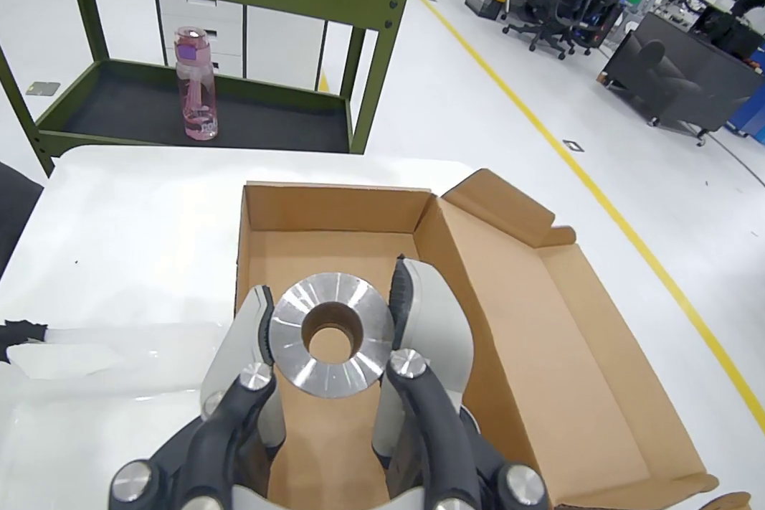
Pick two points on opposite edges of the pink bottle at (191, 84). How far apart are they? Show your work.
Physical size: about 7.6 cm
Endpoints: (178, 86), (215, 81)
Size in pixels = sqrt((215 - 178)^2 + (86 - 81)^2) = 37 px
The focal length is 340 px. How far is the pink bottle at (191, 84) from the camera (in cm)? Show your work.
Depth = focal length * physical size / size in pixels = 340 * 7.6 / 37 = 69.8 cm
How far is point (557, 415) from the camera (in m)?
0.278
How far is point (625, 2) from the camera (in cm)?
336.5
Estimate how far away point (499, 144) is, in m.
1.906
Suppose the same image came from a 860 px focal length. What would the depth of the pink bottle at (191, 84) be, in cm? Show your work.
Depth = focal length * physical size / size in pixels = 860 * 7.6 / 37 = 176.6 cm
